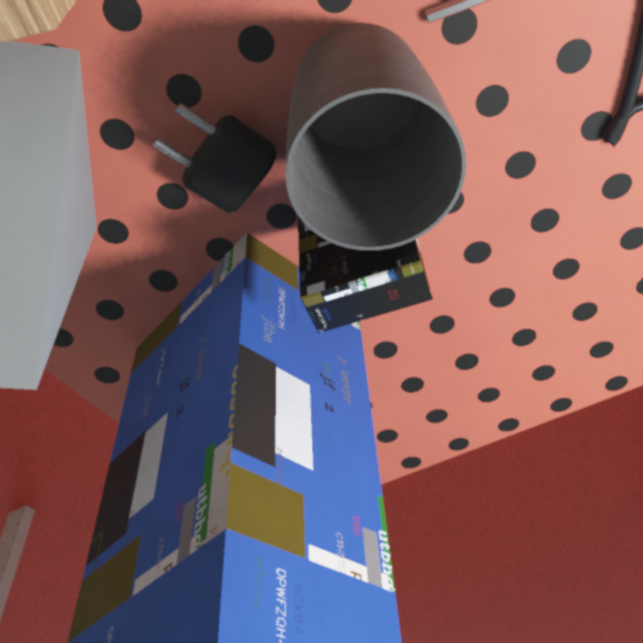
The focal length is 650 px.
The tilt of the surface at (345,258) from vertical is 0°.
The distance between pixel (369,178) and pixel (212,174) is 6.6 cm.
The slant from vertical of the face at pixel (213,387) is 0°.
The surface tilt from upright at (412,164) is 4°.
